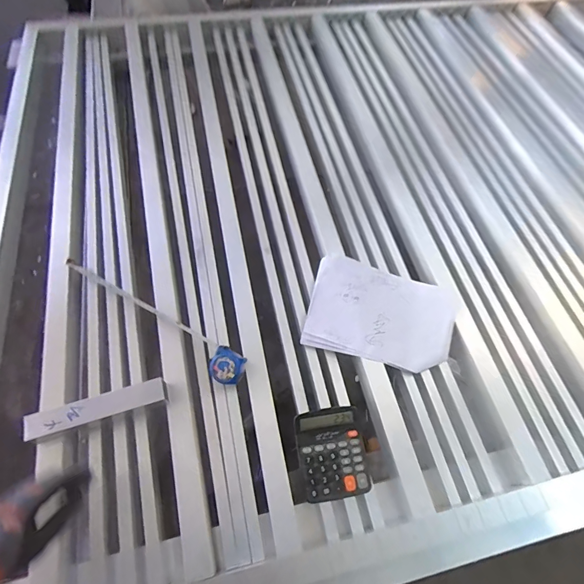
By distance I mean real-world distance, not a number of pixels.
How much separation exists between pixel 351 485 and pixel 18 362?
4.450ft

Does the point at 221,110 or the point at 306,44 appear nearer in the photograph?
the point at 221,110

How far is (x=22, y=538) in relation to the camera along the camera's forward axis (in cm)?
41.8

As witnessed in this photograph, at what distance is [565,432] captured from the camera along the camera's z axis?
698 mm

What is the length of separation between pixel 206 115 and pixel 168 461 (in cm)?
91.2

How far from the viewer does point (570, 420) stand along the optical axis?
2.341 feet

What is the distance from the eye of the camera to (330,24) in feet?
4.142

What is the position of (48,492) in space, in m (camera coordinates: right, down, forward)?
(-0.313, 0.257, 0.460)

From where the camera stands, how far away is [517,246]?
0.913m

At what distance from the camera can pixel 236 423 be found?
26.64 inches

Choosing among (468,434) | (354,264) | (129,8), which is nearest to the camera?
(468,434)

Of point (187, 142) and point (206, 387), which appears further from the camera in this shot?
point (187, 142)

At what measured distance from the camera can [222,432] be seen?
674 mm

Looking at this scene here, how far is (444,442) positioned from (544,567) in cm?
80.0

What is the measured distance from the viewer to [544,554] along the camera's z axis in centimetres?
108.5

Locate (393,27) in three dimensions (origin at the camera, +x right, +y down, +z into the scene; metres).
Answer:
(0.366, -0.958, 1.299)

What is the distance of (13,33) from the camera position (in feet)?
3.717

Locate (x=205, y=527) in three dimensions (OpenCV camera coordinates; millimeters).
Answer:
(-148, 403, 614)

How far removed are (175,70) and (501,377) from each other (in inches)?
49.14

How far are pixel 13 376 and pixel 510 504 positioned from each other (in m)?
1.593

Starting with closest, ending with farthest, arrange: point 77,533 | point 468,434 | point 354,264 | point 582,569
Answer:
point 77,533, point 468,434, point 354,264, point 582,569

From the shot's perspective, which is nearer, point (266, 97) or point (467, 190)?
point (467, 190)

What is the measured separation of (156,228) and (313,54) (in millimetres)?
833
